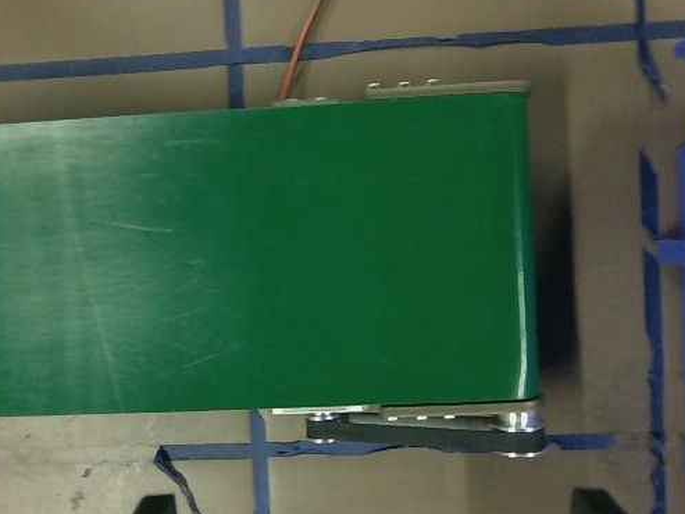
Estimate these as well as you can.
From this vantage point, how far off is the spot at <192, 470>?
a) 0.765 m
b) 0.398 m
c) 1.471 m
b) 0.398 m
Estimate depth: the spot at <132, 428>.
a) 0.865 m
b) 0.398 m
c) 1.877 m
d) 0.183 m
b) 0.398 m
What distance is the spot at <110, 427> from the camera at?
a) 1.799 m
b) 0.399 m
c) 0.847 m
b) 0.399 m
camera to the spot at <9, 49> distance pls
a) 0.759 m
b) 0.200 m
c) 0.390 m
d) 0.103 m
c) 0.390 m
Tell me the distance from the camera to the spot at <650, 279>.
a) 0.382 m
b) 1.140 m
c) 0.660 m
d) 0.222 m
a) 0.382 m
